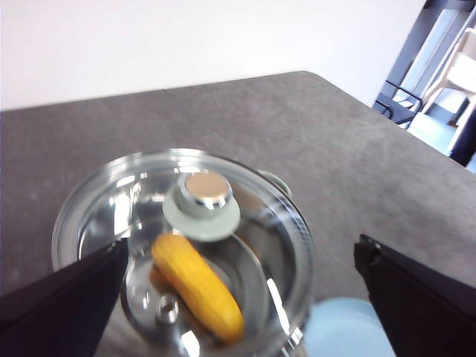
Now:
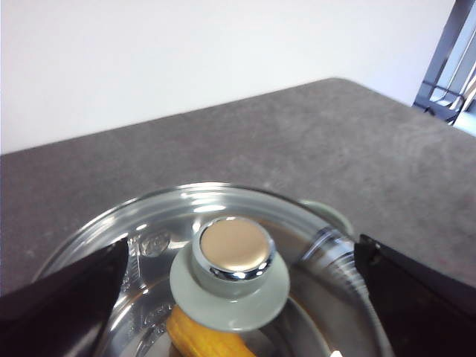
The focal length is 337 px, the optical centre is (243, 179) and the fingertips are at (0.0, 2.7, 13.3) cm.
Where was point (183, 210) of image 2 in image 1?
[170, 168]
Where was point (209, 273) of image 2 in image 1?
[190, 202]
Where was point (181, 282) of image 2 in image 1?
[170, 210]
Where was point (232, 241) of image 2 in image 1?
[205, 185]
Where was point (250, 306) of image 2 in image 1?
[213, 226]
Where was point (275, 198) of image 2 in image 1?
[238, 166]
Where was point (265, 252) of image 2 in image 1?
[225, 192]
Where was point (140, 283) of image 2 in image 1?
[135, 219]
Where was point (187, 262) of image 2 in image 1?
[174, 198]
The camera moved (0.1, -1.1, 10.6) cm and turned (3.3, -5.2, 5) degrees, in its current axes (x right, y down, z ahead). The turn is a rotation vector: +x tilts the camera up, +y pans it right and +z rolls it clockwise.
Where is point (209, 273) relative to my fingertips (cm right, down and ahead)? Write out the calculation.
Match in image 1: (190, 202)
Lens distortion: small
Without the rotation = (190, 202) rotated by (-3.3, 5.2, -5) degrees = (224, 224)
Shift in y = 224 − 273 = -49 px
Pixels from centre = 224 − 179 = 45 px
Depth = (focal length × move down − pixels from centre × move ahead) ÷ shift = (337 × (-1.1) − 45 × 10.6) ÷ (-49) = (-370.7 − 477) ÷ (-49) = -847.7 ÷ (-49) = 17.3 cm
Right of the camera = (x − centre x) × depth ÷ focal length = (209 − 243) × 17.3 ÷ 337 = -1.7 cm
Down from the camera = (y − centre y) × depth ÷ focal length = (273 − 179) × 17.3 ÷ 337 = 4.8 cm
From the fingertips = (right, down, depth) − fingertips = (-1.7, 4.8, 17.3) − (0.0, 2.7, 13.3) = (-1.7, 2.1, 4.0) cm
Between the fingers? no
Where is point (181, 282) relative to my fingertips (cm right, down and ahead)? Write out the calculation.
Match in image 1: (170, 210)
Lens distortion: small
Without the rotation = (170, 210) rotated by (-3.3, 5.2, -5) degrees = (205, 234)
Shift in y = 234 − 282 = -48 px
Pixels from centre = 234 − 179 = 55 px
Depth = (focal length × move down − pixels from centre × move ahead) ÷ shift = (337 × (-1.1) − 55 × 10.6) ÷ (-48) = (-370.7 − 583) ÷ (-48) = -953.7 ÷ (-48) = 19.9 cm
Right of the camera = (x − centre x) × depth ÷ focal length = (181 − 243) × 19.9 ÷ 337 = -3.7 cm
Down from the camera = (y − centre y) × depth ÷ focal length = (282 − 179) × 19.9 ÷ 337 = 6.1 cm
From the fingertips = (right, down, depth) − fingertips = (-3.7, 6.1, 19.9) − (0.0, 2.7, 13.3) = (-3.7, 3.4, 6.6) cm
Between the fingers? no
